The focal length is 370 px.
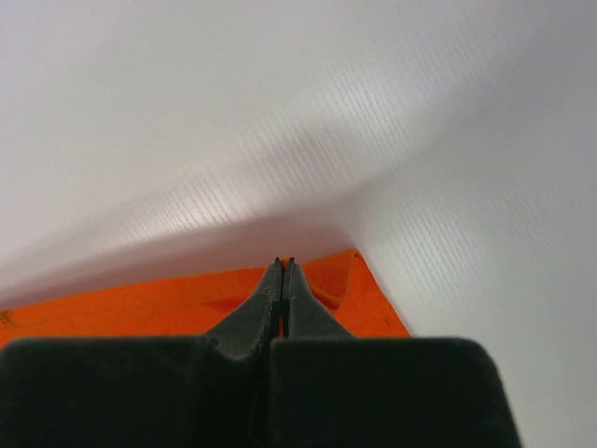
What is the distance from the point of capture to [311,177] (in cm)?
22.6

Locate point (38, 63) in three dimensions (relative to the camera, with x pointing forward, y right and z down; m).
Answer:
(0.228, -0.166, -0.102)

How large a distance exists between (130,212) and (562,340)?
0.963 ft

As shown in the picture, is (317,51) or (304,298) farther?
(317,51)

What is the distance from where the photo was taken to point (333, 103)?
21.6 centimetres

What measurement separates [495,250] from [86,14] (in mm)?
289

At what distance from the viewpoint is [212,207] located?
0.773 feet

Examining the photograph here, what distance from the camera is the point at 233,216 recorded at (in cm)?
23.5

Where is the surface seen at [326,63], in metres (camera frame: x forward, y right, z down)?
(0.212, 0.014, -0.095)

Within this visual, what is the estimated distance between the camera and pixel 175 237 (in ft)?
0.794

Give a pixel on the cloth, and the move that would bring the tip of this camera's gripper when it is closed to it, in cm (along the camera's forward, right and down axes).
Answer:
(140, 308), offset (4.8, -8.1, 2.5)

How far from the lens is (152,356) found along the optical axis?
33mm

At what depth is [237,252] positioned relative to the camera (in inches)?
9.44

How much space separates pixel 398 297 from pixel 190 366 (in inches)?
8.51

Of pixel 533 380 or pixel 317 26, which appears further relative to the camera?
pixel 533 380

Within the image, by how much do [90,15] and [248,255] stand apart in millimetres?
175

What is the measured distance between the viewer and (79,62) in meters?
0.225
